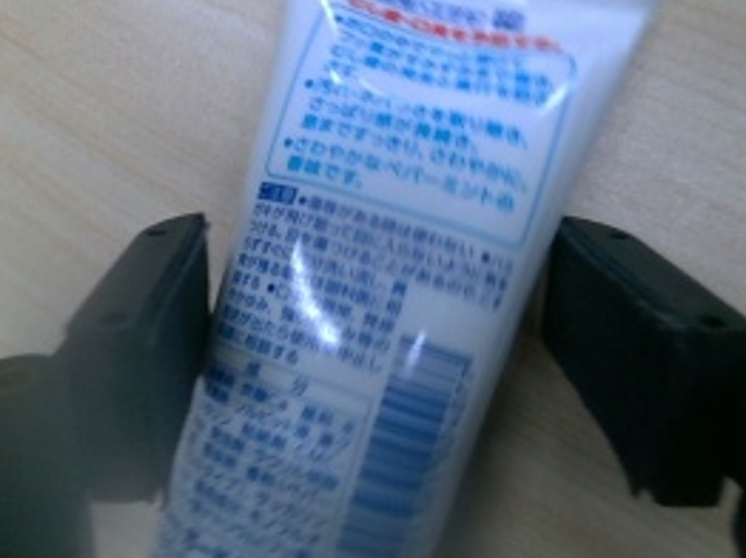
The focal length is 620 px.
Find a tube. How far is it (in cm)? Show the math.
Location: (459, 44)
Opposite edges: (239, 233), (525, 300)
Size in pixels = sqrt((525 - 239)**2 + (300 - 233)**2) = 294 px
True size ~ 3.9 cm
Depth = focal length * true size / size in pixels = 620 * 3.9 / 294 = 8.2 cm
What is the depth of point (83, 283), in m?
0.13
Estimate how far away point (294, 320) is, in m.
0.08
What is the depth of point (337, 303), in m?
0.08
